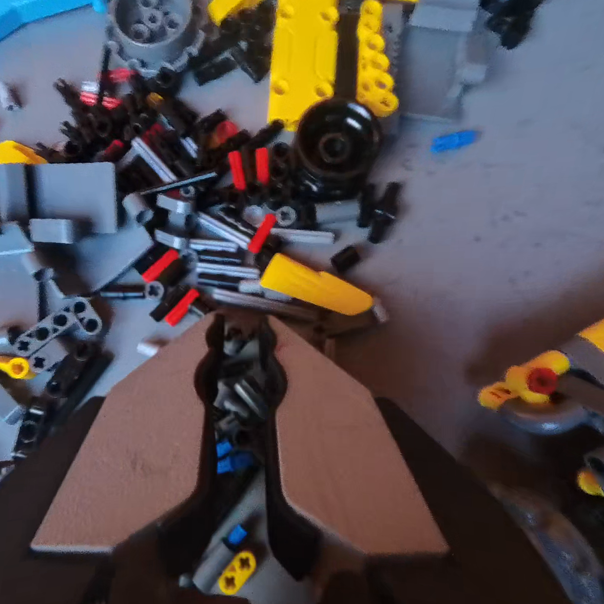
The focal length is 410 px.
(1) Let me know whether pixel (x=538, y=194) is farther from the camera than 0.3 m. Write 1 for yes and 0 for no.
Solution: 0
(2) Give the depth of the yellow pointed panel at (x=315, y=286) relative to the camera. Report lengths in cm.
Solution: 15.2
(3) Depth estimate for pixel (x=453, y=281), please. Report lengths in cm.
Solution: 16.8
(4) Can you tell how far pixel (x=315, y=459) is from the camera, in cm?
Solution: 7.7
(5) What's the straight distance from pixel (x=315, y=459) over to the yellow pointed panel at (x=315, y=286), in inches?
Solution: 3.3
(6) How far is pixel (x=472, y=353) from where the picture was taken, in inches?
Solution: 6.4
